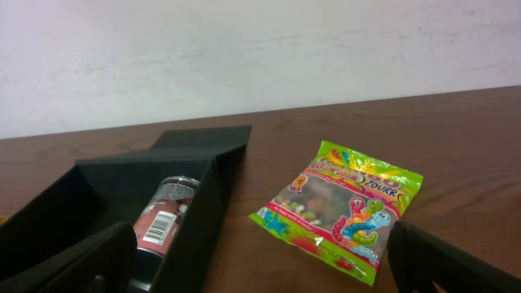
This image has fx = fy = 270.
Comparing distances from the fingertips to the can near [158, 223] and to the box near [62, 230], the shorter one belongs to the can.
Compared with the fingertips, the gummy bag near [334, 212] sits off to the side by 3.2 inches to the right.
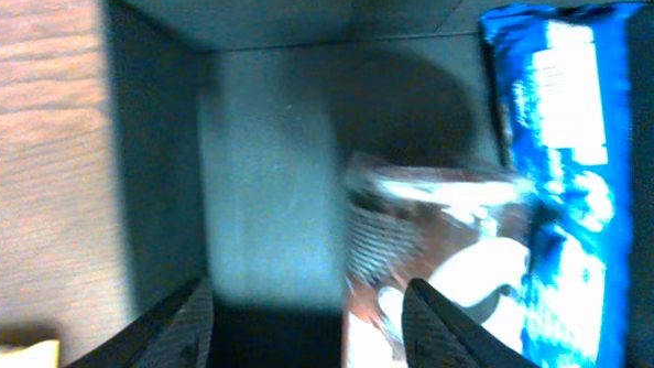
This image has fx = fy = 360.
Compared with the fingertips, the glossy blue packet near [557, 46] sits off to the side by 3.6 inches to the right.
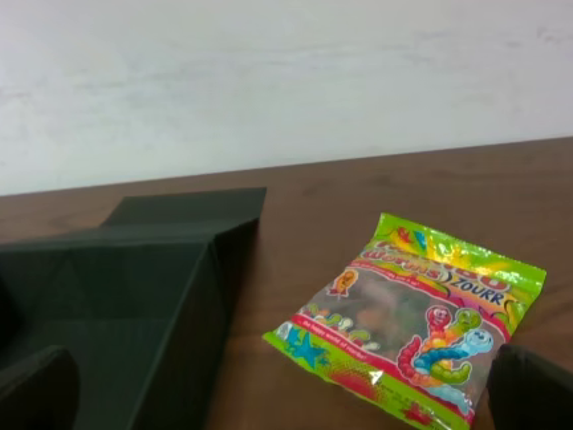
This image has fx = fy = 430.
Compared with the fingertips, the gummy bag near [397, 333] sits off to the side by 3.1 inches to the right.
